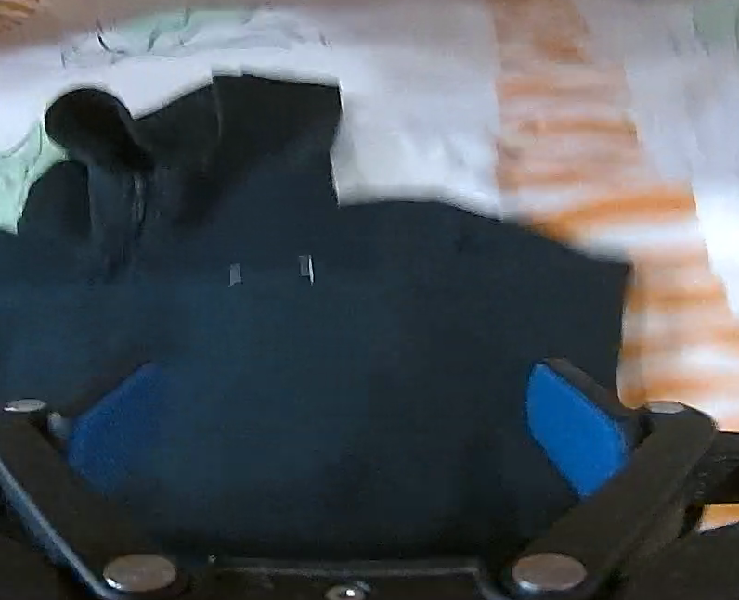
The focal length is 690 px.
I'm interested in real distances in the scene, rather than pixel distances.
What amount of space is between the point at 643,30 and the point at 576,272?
45.0 cm

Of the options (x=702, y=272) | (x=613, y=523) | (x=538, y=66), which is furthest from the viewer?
(x=538, y=66)

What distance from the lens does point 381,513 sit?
194 millimetres

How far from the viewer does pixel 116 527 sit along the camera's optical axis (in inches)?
2.60

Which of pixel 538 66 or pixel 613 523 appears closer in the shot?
pixel 613 523

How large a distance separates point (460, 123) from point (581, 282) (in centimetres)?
21.3

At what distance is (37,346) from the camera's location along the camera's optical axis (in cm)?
27.2

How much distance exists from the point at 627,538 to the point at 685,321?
0.706 feet

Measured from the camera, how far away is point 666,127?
1.338 feet

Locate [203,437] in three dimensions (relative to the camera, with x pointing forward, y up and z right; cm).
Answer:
(22.8, -4.8, -5.6)

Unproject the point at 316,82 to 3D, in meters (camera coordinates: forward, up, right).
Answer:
(0.481, 0.156, -0.038)

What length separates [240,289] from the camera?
0.973ft

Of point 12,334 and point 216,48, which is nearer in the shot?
point 12,334

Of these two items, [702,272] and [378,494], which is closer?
[378,494]

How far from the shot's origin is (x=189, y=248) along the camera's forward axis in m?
0.327

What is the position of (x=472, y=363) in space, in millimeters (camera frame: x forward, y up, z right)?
(240, -23, 36)

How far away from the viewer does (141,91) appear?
553 millimetres

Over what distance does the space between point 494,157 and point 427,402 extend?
21.5cm

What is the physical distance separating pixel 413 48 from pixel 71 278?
1.170 feet

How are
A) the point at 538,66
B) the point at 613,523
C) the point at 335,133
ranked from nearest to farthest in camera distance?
the point at 613,523 → the point at 335,133 → the point at 538,66

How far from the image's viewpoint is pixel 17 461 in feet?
0.248

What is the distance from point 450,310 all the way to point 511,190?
0.128 m

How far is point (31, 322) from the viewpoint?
0.286 meters
